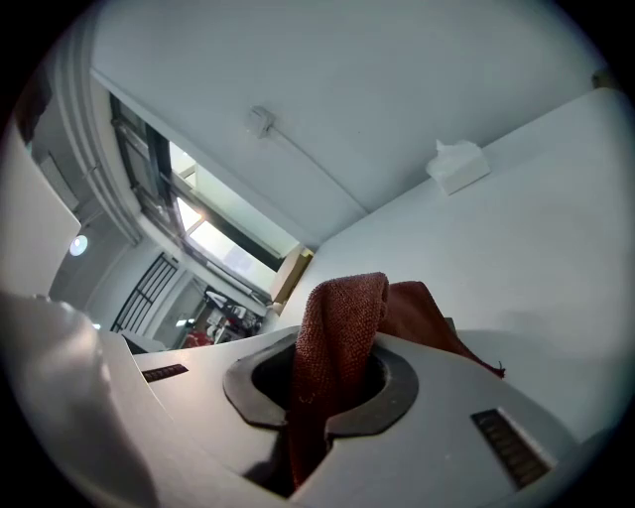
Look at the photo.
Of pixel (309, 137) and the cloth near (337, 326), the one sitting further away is pixel (309, 137).
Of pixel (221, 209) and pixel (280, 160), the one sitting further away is pixel (221, 209).
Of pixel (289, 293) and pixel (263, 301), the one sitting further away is pixel (263, 301).
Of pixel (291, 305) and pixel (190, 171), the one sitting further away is pixel (190, 171).
